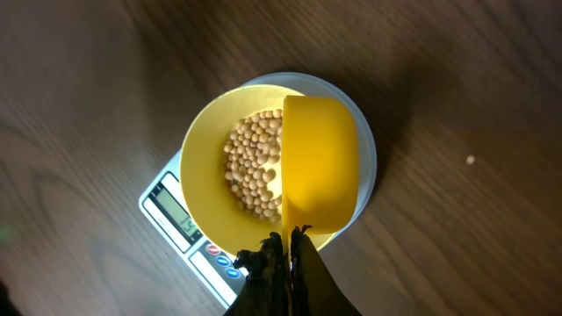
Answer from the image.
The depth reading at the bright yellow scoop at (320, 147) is 11 centimeters.
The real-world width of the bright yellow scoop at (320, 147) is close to 3 centimeters.
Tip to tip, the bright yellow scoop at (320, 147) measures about 6 centimeters.
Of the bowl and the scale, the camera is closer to the bowl.
